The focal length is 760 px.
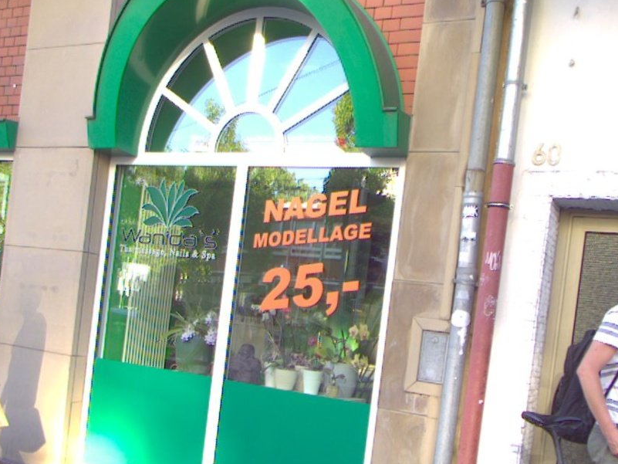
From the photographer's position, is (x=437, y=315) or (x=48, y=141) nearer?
(x=437, y=315)

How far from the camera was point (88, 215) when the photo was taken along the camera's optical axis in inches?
218

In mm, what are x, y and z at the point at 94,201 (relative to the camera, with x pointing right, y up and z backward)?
(-1547, 198, -5594)

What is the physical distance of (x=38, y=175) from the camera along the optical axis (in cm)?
582

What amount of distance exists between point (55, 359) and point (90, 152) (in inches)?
57.3

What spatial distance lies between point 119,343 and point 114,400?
20.1 inches

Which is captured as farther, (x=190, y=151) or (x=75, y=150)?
(x=190, y=151)

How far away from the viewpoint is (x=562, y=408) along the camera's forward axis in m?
3.72

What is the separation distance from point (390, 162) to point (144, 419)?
2.39 metres

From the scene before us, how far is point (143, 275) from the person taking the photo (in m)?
5.85

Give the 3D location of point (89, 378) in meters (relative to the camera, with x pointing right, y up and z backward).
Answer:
(-1.62, -1.04, -5.55)

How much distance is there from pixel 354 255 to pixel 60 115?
5.55 m

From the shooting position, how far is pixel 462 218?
167 inches

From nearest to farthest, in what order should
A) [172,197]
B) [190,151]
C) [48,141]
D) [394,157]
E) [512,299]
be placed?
1. [512,299]
2. [394,157]
3. [172,197]
4. [48,141]
5. [190,151]

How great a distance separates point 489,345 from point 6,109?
4.25 metres

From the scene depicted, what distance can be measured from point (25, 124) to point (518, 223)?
12.5 ft

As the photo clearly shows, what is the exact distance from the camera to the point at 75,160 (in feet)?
18.6

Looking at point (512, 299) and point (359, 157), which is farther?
point (359, 157)

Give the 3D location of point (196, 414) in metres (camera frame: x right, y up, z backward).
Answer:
(-0.76, -1.17, -5.01)

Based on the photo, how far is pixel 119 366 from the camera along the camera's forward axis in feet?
17.7

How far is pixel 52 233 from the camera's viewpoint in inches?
223

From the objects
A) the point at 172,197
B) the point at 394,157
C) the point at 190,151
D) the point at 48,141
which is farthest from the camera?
the point at 190,151

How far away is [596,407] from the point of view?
3.42 meters
